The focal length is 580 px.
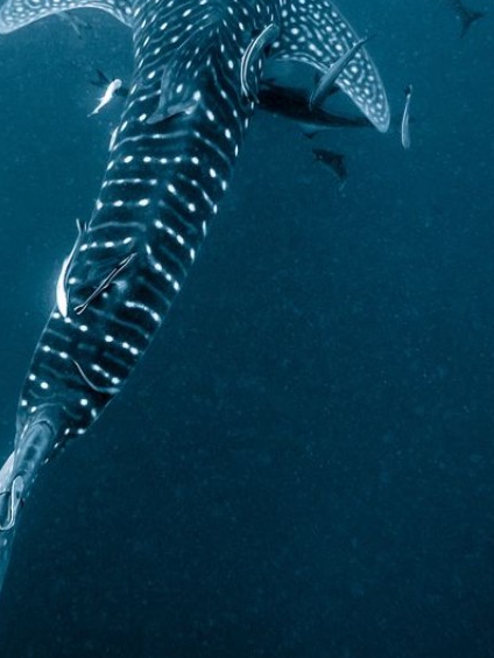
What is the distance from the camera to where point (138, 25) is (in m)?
3.69

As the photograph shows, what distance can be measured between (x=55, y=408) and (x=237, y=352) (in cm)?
331

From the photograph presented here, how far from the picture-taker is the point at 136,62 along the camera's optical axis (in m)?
3.40

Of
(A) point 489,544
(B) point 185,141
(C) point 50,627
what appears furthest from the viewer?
(A) point 489,544

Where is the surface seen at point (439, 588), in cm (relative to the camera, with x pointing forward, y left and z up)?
(646, -176, -235)

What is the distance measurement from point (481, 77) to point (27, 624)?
7.49 metres

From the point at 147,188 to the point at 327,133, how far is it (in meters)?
3.97

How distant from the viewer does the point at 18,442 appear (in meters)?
2.50

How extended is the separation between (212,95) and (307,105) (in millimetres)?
1069

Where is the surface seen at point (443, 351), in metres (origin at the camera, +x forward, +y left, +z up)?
(6.52, -1.97, -0.16)

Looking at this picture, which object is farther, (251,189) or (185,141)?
(251,189)

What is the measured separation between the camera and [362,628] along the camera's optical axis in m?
6.19

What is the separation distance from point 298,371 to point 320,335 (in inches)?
16.8

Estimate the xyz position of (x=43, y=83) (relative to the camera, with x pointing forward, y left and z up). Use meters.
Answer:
(5.61, 2.14, 2.59)

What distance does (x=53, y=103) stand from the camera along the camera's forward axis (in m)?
5.61

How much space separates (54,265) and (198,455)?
87.5 inches

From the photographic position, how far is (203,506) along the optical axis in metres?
5.71

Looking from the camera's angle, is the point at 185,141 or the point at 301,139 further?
the point at 301,139

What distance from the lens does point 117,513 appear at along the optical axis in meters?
5.48

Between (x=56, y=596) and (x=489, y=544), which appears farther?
(x=489, y=544)

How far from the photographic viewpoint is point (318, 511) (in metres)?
6.05

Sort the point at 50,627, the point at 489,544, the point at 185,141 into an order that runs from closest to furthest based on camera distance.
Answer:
1. the point at 185,141
2. the point at 50,627
3. the point at 489,544

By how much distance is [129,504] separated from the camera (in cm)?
552
